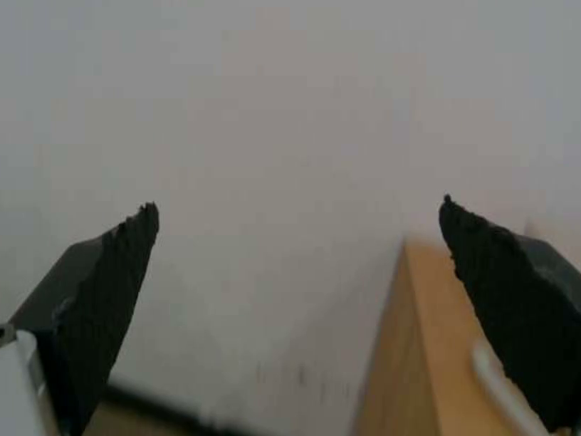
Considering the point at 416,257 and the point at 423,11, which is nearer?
the point at 423,11

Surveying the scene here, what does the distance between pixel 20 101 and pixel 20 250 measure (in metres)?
0.242

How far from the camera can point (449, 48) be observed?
421 mm

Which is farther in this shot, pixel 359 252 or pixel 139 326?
pixel 139 326

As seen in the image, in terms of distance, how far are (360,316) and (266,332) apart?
167 mm

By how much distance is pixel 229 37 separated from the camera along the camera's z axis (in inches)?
17.98

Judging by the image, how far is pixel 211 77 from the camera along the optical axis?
18.87 inches

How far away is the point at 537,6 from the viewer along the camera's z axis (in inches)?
15.47

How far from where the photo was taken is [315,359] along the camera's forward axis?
0.623 metres

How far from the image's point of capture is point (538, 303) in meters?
0.088

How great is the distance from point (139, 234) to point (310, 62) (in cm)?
38.5

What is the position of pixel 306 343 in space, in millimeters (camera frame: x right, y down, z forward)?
(28, 165, 614)

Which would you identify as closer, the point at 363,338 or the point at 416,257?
the point at 416,257

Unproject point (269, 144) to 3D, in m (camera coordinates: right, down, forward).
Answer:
(-0.030, -0.079, 0.499)

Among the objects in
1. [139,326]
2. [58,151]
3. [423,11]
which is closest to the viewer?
[423,11]

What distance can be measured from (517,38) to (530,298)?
0.408m

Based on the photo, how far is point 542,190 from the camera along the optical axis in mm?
459

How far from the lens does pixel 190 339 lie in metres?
0.661

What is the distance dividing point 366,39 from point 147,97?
316mm

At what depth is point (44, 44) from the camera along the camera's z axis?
503 mm

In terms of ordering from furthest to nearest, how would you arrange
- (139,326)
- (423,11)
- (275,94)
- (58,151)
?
1. (139,326)
2. (58,151)
3. (275,94)
4. (423,11)

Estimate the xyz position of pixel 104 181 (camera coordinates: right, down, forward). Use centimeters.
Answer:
(-31.3, -4.6, 56.8)

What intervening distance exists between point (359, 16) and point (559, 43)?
0.221 meters
